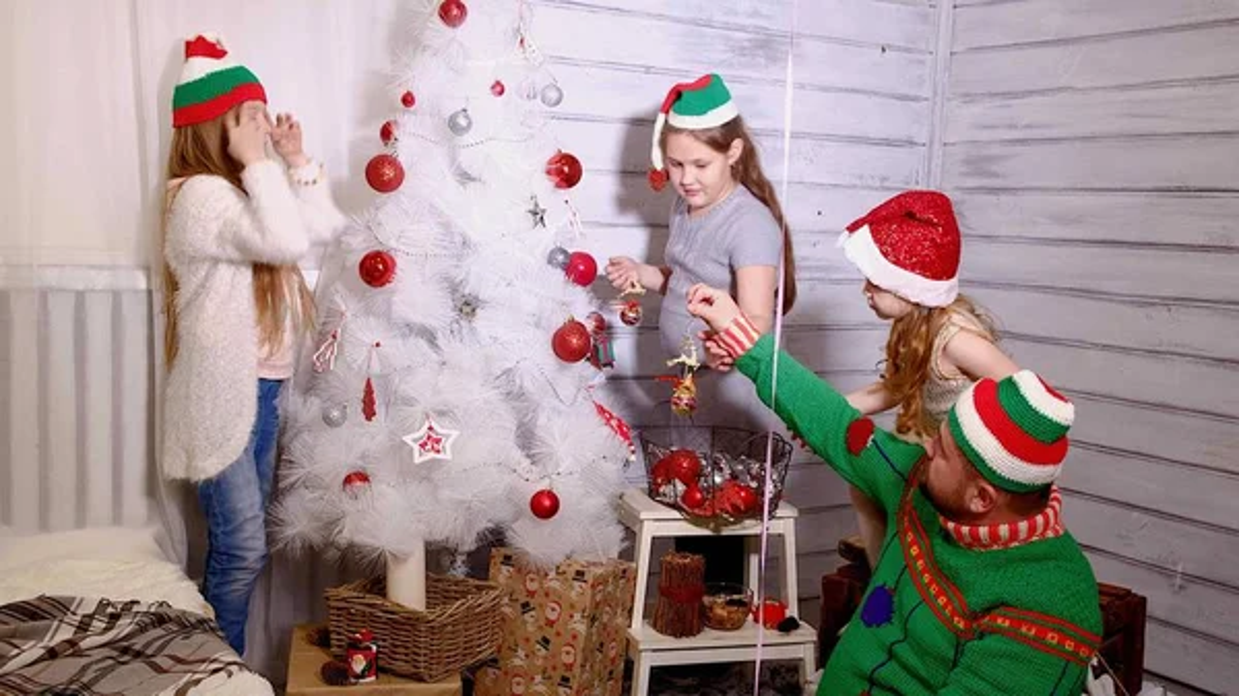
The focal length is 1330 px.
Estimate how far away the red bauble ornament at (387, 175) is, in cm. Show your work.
Opposite edges: (384, 152), (384, 193)
Physical size ≈ 7.3 cm
Apparent size = 193 − 152 = 41 px
Distance = focal length × physical size ÷ apparent size = 1330 × 7.3 ÷ 41 = 236.8 cm
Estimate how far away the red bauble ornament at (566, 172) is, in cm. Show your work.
Opposite edges: (564, 151), (564, 189)
Physical size ≈ 7.3 cm
Apparent size = 189 − 151 = 38 px
Distance = focal length × physical size ÷ apparent size = 1330 × 7.3 ÷ 38 = 255.5 cm
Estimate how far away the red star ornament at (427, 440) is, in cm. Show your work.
Opposite edges: (402, 438), (456, 438)
Physical size ≈ 9.8 cm
Apparent size = 456 − 402 = 54 px
Distance = focal length × physical size ÷ apparent size = 1330 × 9.8 ÷ 54 = 241.4 cm
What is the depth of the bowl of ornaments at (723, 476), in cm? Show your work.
Opposite edges: (636, 439), (792, 450)
Physical size ≈ 31.4 cm
Apparent size = √((792 − 636)² + (450 − 439)²) = 156 px
Distance = focal length × physical size ÷ apparent size = 1330 × 31.4 ÷ 156 = 267.7 cm
